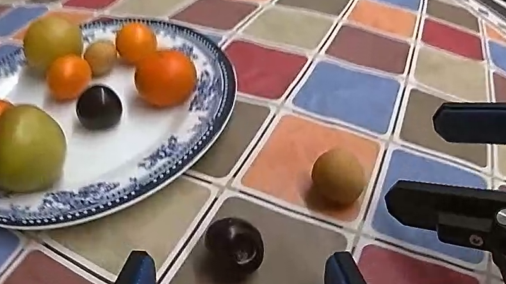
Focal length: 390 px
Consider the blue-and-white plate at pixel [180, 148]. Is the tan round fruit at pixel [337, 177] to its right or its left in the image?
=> right
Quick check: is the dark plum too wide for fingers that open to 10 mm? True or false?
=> true
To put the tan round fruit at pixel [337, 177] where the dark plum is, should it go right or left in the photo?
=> left
